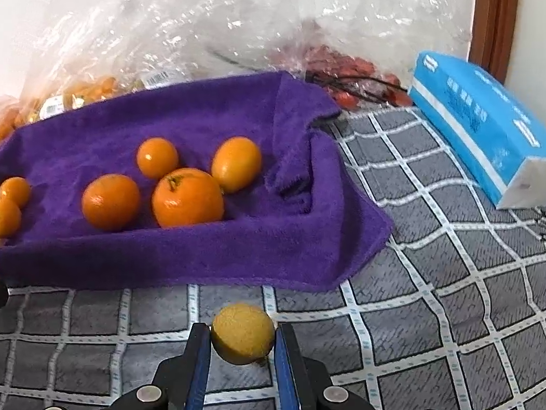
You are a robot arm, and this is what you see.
- What's the distance to the grey checked cloth located at (496, 315) from the camera position? No need to be exact.
- Around 13 centimetres
- Which is at less depth: the small yellow fruit located at (243, 333) or the towel located at (185, 258)?
- The small yellow fruit
- Would the small yellow fruit located at (243, 333) make it through a 1 centimetre-wide passage?
- No
- For the log: distance between the blue tissue pack located at (486, 128) and the grey checked cloth located at (496, 315)? No need to be exact.
- Around 14 centimetres
